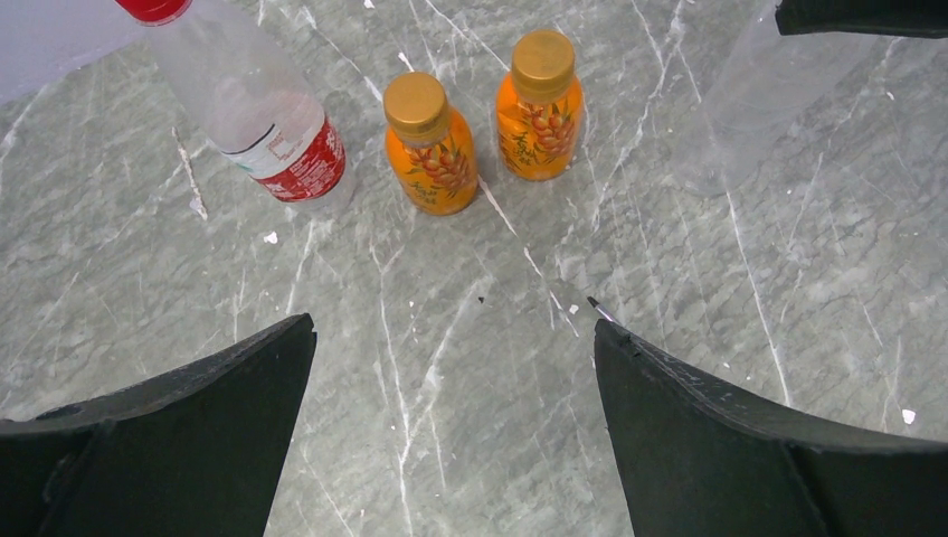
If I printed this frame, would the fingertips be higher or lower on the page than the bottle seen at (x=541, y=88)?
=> lower
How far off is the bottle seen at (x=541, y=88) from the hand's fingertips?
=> 21.2 centimeters
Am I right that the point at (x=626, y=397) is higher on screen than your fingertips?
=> no
